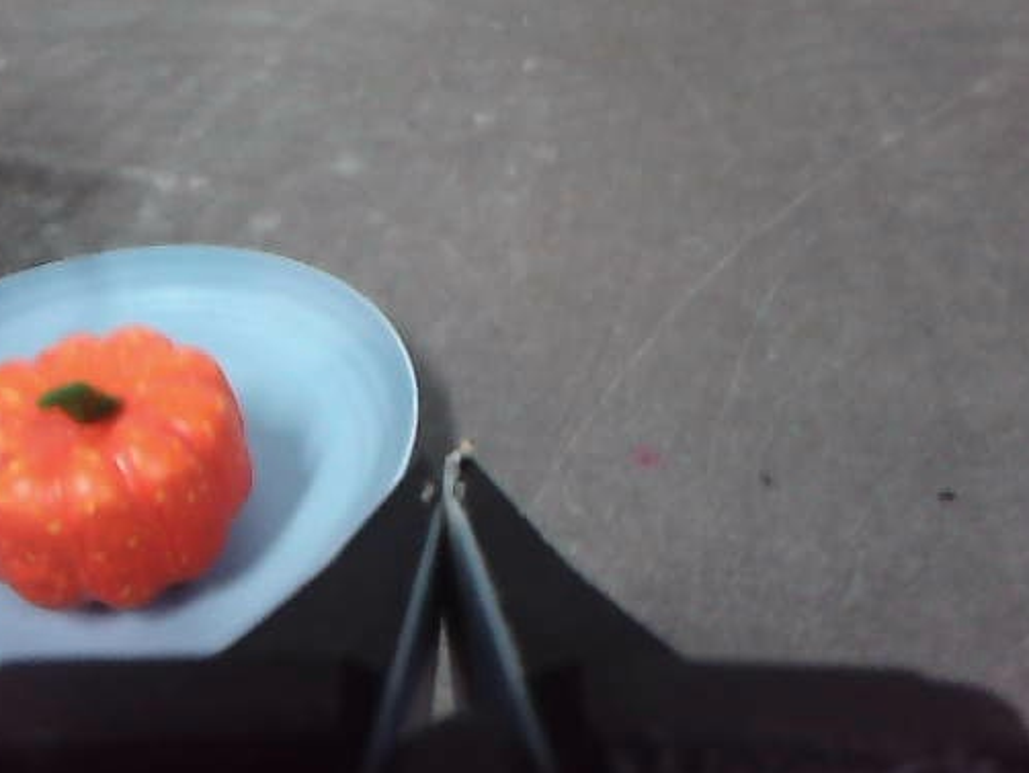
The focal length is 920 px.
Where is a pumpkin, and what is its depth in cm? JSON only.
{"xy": [97, 460], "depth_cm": 23.2}
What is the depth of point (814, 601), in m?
0.26
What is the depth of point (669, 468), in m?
0.30
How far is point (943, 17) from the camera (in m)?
0.60
